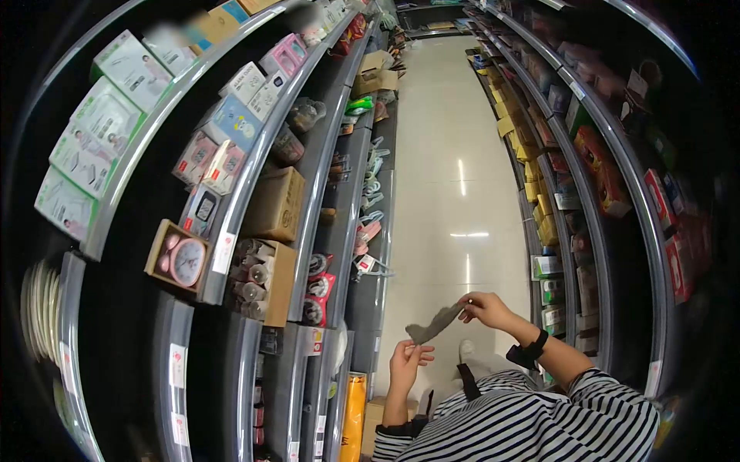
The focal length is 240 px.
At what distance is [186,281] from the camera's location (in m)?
0.399

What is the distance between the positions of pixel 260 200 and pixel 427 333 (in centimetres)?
71.8

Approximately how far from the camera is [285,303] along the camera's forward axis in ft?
2.212

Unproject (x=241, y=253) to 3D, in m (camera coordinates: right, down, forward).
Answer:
(-0.446, 0.079, 0.745)

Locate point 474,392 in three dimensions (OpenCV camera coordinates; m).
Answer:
(0.229, 0.350, 0.385)

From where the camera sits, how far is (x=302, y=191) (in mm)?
849

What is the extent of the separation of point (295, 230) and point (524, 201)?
135.7cm

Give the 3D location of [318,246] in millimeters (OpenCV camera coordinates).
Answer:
(-239, 74, 1118)

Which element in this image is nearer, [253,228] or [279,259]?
[279,259]

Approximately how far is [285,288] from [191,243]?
337 mm

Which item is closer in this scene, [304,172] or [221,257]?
[221,257]

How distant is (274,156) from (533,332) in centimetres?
98.8

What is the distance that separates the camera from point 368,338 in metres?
1.267

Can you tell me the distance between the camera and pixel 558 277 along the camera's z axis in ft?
3.187

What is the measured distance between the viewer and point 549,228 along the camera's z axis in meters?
1.023

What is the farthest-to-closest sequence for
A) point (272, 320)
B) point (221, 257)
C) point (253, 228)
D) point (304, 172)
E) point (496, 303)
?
point (304, 172) → point (253, 228) → point (272, 320) → point (221, 257) → point (496, 303)

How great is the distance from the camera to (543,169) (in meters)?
0.962

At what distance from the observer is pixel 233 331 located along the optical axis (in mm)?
507

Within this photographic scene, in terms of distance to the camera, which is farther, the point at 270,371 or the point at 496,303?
the point at 270,371

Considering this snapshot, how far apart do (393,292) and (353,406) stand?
2.494 feet

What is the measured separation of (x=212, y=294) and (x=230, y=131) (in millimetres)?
412

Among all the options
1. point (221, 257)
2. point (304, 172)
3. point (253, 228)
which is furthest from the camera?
point (304, 172)

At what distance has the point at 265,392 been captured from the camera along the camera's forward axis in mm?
650
